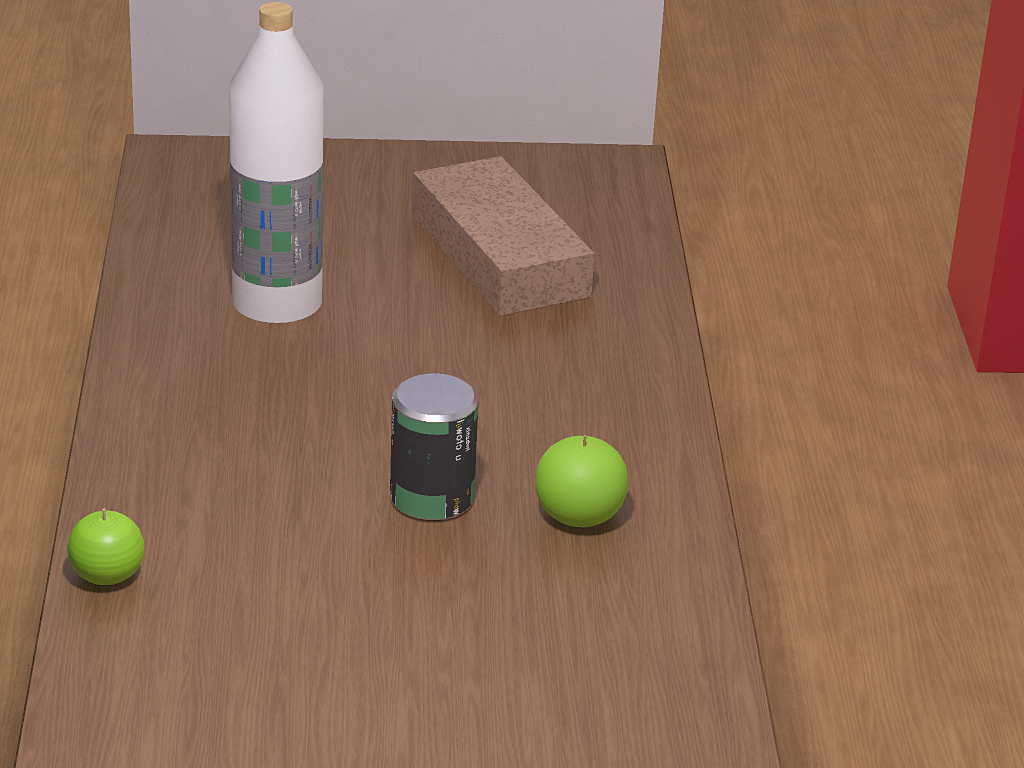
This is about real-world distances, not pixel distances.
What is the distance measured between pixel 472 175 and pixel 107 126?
67.68 inches

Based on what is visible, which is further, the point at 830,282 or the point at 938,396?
the point at 830,282

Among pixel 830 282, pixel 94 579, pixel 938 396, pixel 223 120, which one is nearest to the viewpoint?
pixel 94 579

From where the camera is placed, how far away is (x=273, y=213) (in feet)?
8.18

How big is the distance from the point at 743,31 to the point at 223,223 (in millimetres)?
2178

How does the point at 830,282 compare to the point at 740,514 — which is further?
the point at 830,282

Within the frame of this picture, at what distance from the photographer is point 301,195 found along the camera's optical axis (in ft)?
8.17

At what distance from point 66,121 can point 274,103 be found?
196.1cm

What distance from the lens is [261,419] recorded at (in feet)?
7.92

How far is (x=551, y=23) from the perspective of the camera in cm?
303.2

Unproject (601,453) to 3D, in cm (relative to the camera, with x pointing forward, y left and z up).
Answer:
(226.5, -7.7, -6.0)

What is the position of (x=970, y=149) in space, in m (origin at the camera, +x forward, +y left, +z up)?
(3.846, -0.667, 0.341)

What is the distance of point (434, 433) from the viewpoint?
7.348 feet

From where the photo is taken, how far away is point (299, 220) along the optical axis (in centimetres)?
250.4

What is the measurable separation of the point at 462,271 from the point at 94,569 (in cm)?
62.4

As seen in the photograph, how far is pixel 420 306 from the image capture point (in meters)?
2.60

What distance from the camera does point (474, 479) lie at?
230.3cm

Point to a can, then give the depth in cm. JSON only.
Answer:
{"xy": [433, 446], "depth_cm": 224.7}
